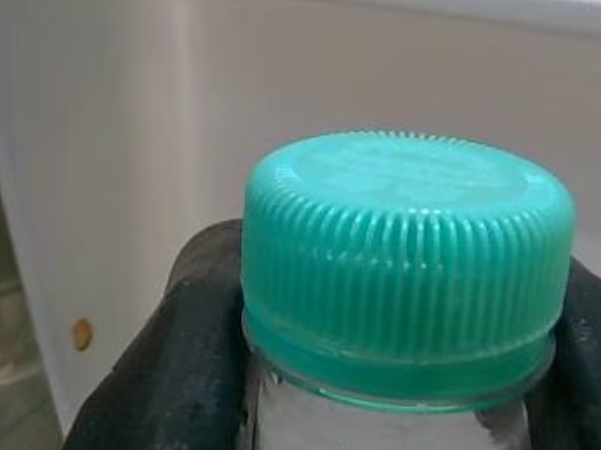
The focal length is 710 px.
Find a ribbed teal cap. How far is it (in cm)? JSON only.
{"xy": [407, 258], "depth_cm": 5.8}
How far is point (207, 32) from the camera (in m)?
0.25
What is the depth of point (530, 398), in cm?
6.9
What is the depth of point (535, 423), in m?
0.07
